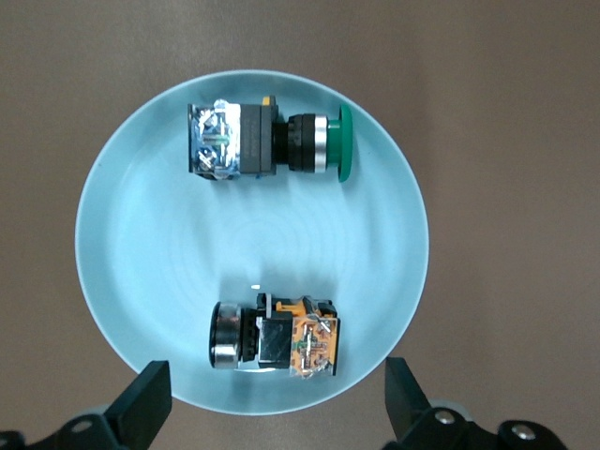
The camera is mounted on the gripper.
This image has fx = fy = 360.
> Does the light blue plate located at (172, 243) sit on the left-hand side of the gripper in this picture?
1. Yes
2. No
1.
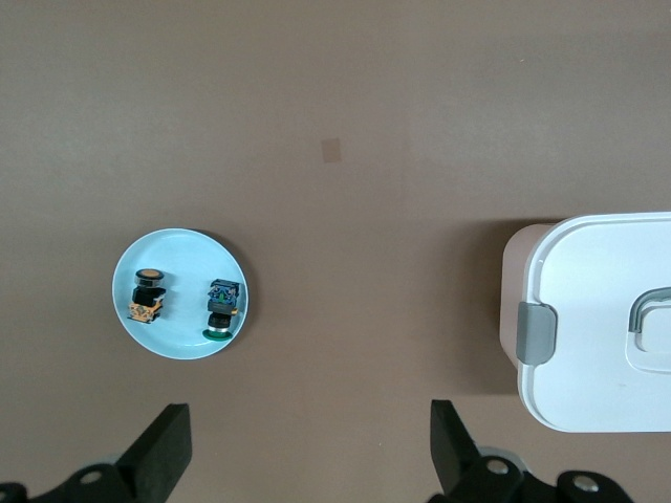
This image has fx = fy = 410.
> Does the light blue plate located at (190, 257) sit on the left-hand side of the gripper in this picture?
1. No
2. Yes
2.
